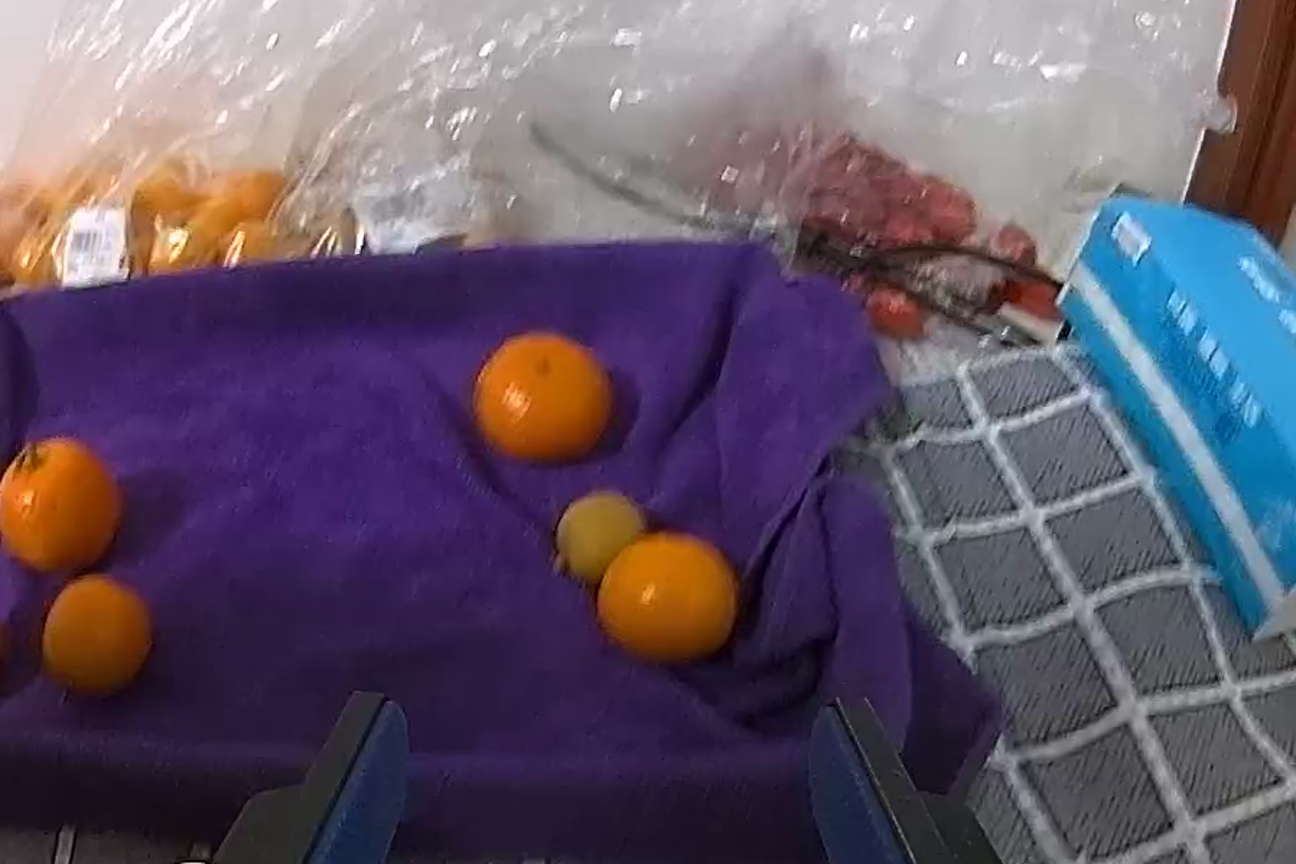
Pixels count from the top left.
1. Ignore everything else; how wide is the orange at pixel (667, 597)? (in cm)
3.5 centimeters
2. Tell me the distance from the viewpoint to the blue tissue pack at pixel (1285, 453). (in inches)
8.0 inches
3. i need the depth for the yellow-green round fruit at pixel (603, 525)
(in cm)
24.1 centimeters
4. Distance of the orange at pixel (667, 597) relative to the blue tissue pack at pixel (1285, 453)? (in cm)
18.5 centimeters
